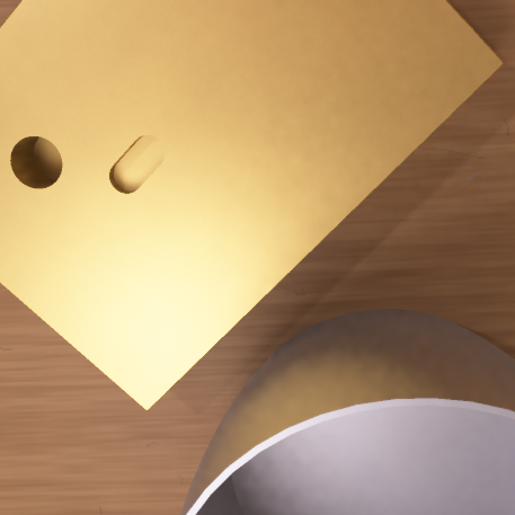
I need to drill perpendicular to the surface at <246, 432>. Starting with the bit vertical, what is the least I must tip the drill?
89°
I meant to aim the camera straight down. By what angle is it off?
15°
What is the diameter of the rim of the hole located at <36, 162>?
0.02 m
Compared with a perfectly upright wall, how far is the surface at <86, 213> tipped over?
90°
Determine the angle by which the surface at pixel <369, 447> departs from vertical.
90°
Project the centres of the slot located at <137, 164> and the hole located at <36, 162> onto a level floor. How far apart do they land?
0.04 m
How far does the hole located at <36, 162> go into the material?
0.02 m
